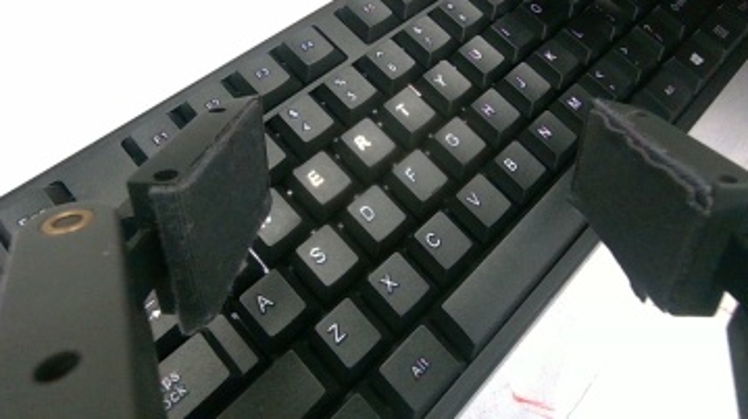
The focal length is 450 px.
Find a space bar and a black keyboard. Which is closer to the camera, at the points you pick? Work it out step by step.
Space bar: pixel (478, 307), depth ≈ 12.8 cm
Black keyboard: pixel (430, 84), depth ≈ 15.6 cm
Comparison: 12.8 < 15.6
Closer to the camera: space bar
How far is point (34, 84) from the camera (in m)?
0.157
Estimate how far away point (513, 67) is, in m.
0.172
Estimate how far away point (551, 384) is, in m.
0.138
